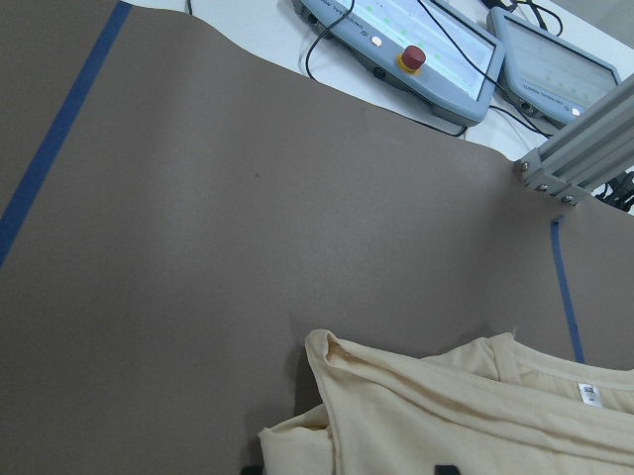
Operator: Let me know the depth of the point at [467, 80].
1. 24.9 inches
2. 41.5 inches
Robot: 1.
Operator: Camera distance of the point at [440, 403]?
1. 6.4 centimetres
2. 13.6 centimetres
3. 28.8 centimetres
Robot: 3.
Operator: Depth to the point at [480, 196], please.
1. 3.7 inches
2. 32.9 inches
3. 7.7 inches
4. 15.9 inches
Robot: 4.
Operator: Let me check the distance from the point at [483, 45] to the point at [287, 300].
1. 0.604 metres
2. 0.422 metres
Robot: 1.
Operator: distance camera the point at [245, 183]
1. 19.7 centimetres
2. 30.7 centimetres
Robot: 2.
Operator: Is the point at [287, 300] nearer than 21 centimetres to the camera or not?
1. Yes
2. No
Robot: 2.
